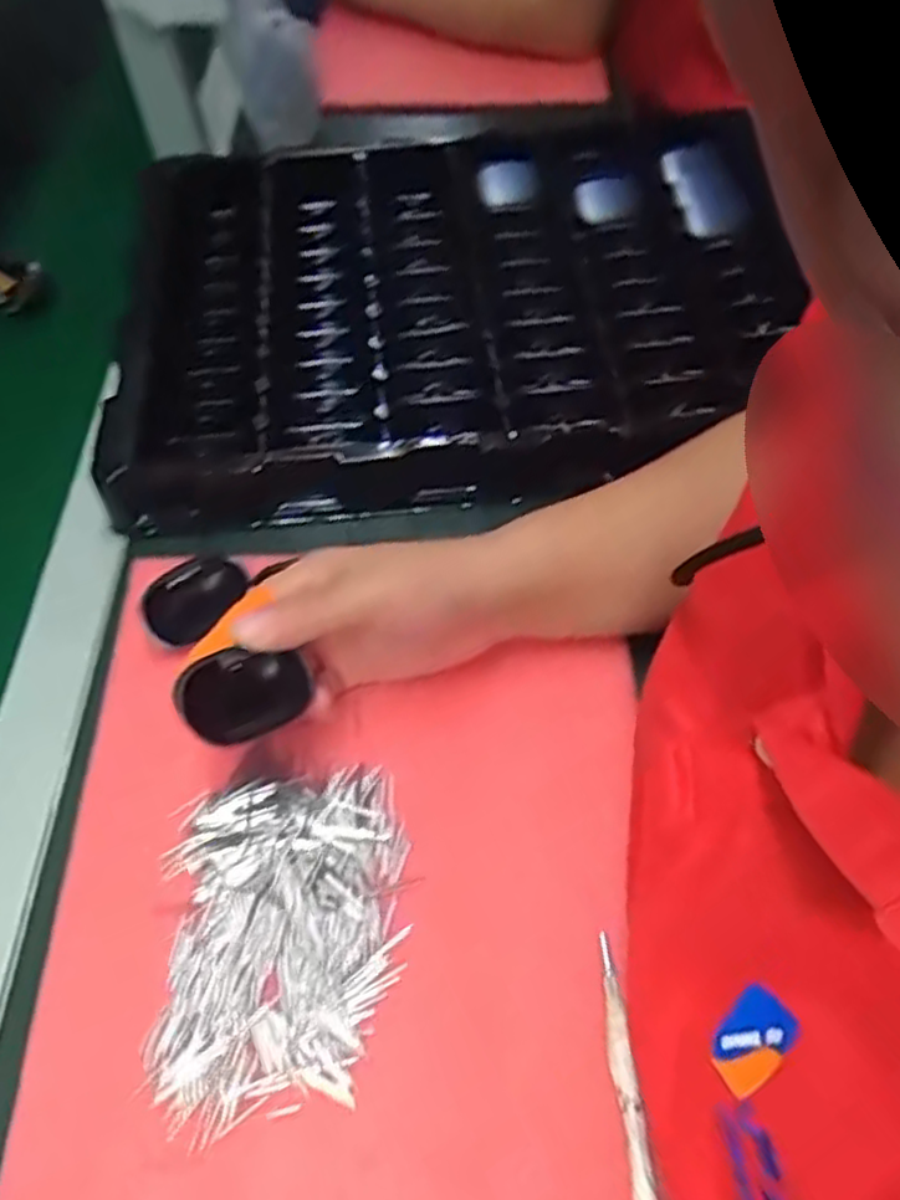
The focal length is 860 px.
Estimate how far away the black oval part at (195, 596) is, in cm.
44.9
